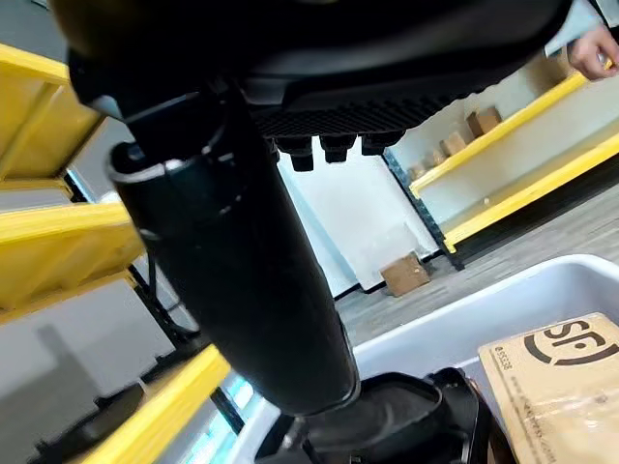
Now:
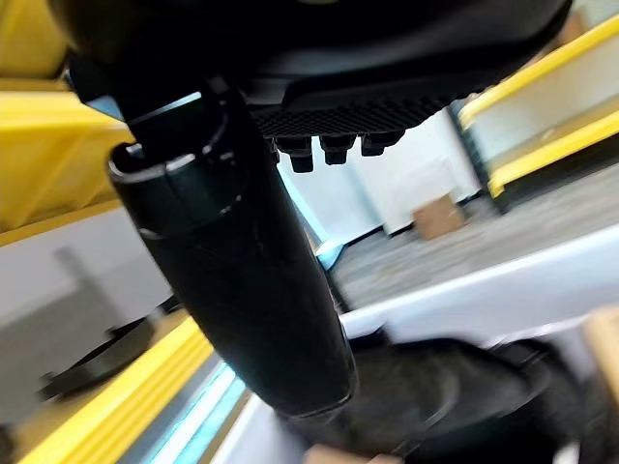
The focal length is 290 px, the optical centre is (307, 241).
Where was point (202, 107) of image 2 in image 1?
on the gripper
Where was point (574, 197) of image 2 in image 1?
[514, 253]
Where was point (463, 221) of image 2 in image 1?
[427, 278]
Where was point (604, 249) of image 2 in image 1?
[482, 302]
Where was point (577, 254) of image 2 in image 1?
[466, 306]
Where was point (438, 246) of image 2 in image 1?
[408, 303]
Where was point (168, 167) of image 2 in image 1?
on the gripper
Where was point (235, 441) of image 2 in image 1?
out of view
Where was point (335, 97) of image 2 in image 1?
on the gripper
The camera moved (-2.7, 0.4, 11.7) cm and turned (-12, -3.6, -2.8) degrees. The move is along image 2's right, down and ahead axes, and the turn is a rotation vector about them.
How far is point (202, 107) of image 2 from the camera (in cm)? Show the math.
In image 1: it moves with the camera, so can't triangulate
Estimated depth ≈ 4.7 cm
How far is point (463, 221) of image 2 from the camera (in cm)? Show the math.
In image 1: (427, 278)
Lens distortion: small
Without the rotation = (427, 278) rotated by (12, 3.6, 2.8) degrees = (448, 224)
Parallax in x = 448 - 463 = -15 px
Pixels from centre = 448 - 307 = 141 px
Depth = (focal length × move right - pixels from centre × move ahead) / parallax = (290 × (-2.7) - 141 × 11.7) / (-15) = (-783 - 1649.7) / (-15) = -2432.7 / (-15) = 162.2 cm
